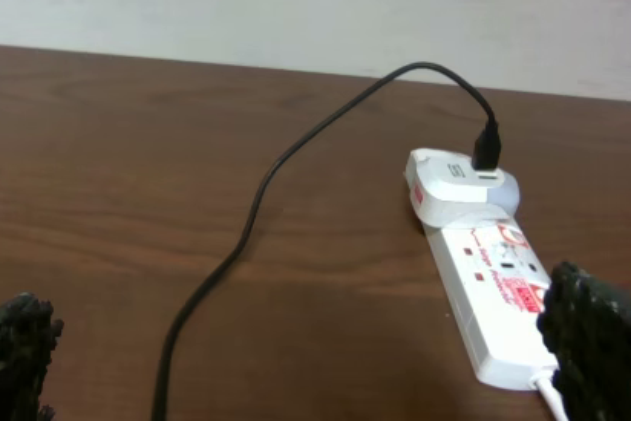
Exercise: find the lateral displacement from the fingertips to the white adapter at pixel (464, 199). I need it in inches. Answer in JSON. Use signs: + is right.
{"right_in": 5}
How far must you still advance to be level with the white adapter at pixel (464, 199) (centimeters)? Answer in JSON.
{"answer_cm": 22}
